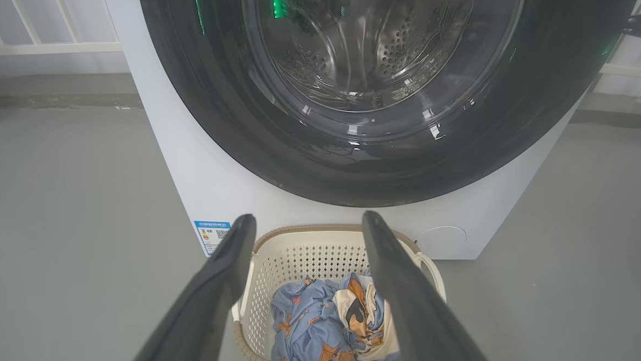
- Where in the image can you see a white railing? Write "null" for anything that's not in the picture.
- [43, 48]
- Find the basket and give the pixel. Write "null" for anything that's not in the picture.
- [316, 255]
- If I'm looking through this camera, how far away is the surface at [480, 219] in mm?
- 489 millimetres
- Point to the door. Write "null" for anything that's not in the picture.
- [458, 145]
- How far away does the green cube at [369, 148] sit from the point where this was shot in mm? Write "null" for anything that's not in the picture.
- null
- Where in the image do you see the perforated drum, and how far from the camera (in mm)? Write "null" for anything that's not in the picture.
- [404, 47], 347 millimetres
